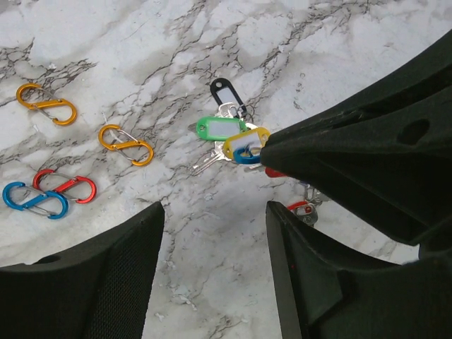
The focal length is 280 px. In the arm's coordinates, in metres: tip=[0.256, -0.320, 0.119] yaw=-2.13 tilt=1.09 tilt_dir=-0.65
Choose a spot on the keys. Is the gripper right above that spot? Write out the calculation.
Keys: at (227, 112)
Spot straight below the gripper: (199, 217)
Gap right in the picture ~ 0.025 m
Gap up in the picture ~ 0.100 m
Picture right, in the arm's axes = (cos(yaw), sin(yaw)) = (cos(-2.13), sin(-2.13)) = (-0.531, -0.848)
Picture up, in the arm's axes = (-sin(yaw), cos(yaw)) = (0.848, -0.531)
Move = gap right * picture right + gap up * picture up = 0.025 * (-0.531, -0.848) + 0.100 * (0.848, -0.531) = (0.072, -0.074) m
Goal = tip + move = (0.256, -0.320) + (0.072, -0.074) = (0.328, -0.394) m
Distance to move = sqrt(0.072**2 + (-0.074)**2) = 0.103 m
Lined up (within 0.02 m)? 0.103 >= 0.02, so no
